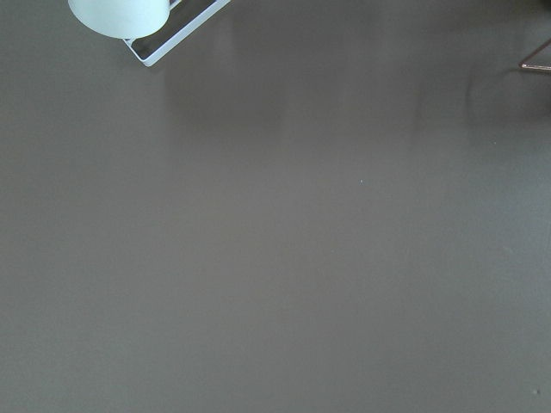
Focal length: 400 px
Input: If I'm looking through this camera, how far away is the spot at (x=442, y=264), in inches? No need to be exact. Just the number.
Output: 16
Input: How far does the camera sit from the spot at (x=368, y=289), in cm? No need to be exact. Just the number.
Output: 41
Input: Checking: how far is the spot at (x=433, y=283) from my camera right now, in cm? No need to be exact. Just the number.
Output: 41
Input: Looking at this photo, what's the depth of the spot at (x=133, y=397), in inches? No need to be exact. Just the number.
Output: 17
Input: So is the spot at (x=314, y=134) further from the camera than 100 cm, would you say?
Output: no
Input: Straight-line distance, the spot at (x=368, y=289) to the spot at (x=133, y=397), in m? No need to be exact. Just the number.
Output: 0.27
